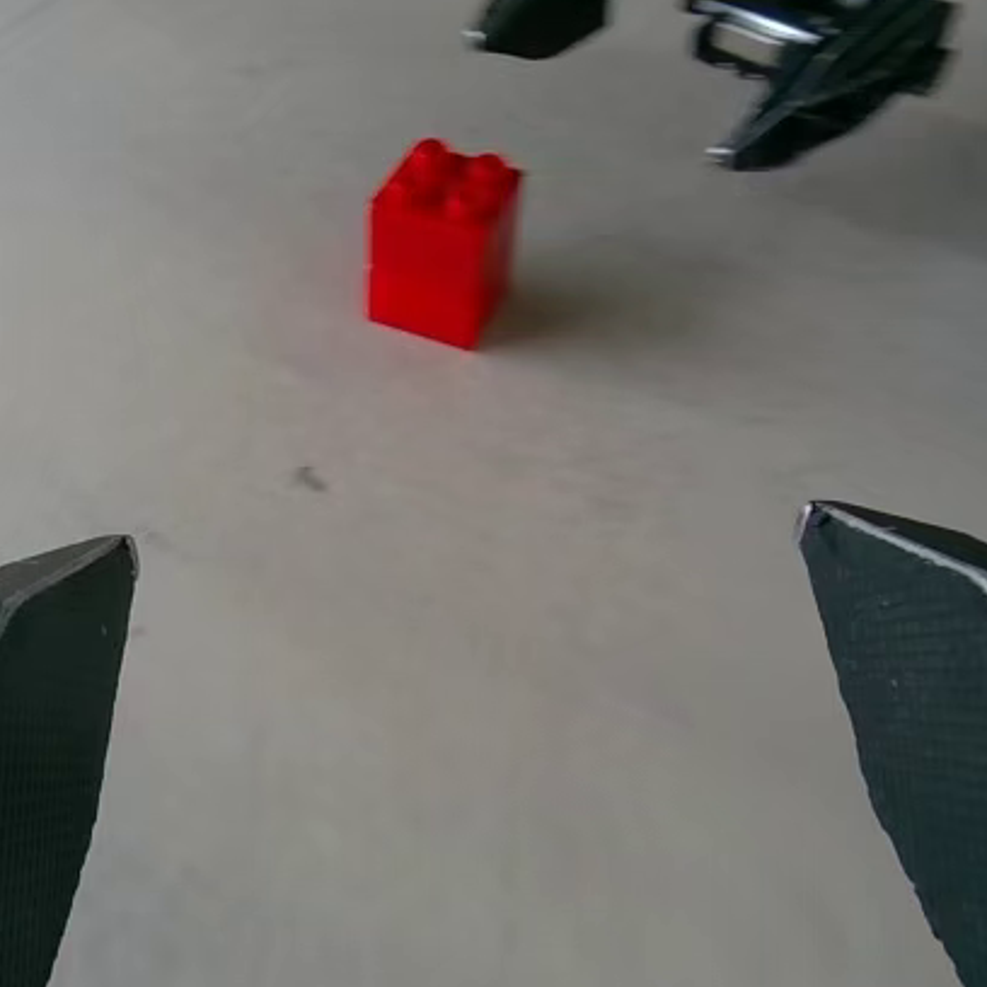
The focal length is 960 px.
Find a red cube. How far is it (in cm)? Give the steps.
Pixel: (443, 243)
Edge pixels: (425, 336), (451, 149)
Span in pixels = sqrt((451 - 425)^2 + (336 - 149)^2) = 189 px
True span ≈ 4.7 cm
Depth = focal length * true span / span in pixels = 960 * 4.7 / 189 = 23.9 cm
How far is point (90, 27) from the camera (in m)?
0.37
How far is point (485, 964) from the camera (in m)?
0.16
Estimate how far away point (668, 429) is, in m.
0.23
